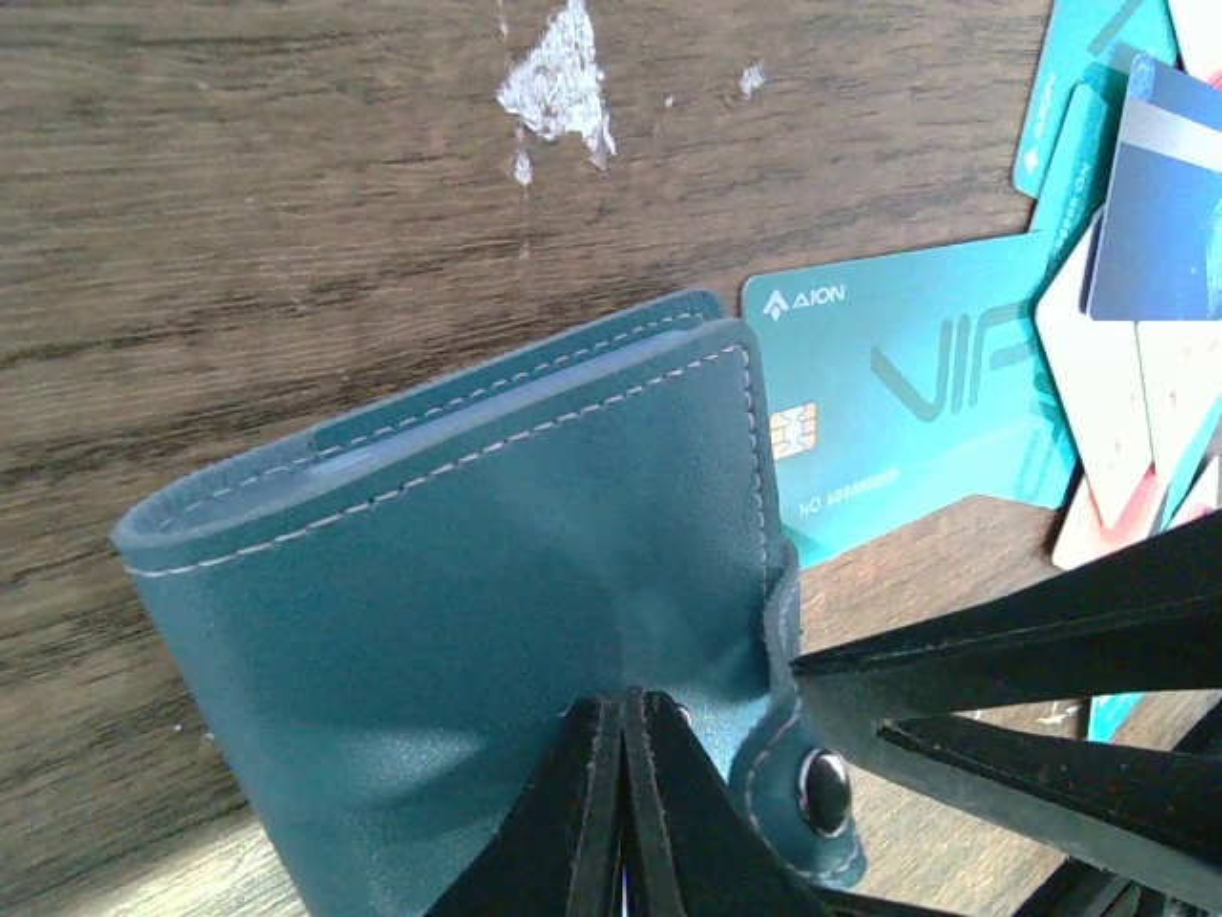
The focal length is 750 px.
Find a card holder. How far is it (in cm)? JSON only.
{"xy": [388, 593], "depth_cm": 7.3}
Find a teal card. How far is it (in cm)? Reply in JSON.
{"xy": [913, 402], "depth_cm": 14.4}
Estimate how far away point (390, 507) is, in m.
0.072
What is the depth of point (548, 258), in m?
0.094
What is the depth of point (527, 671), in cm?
8.5
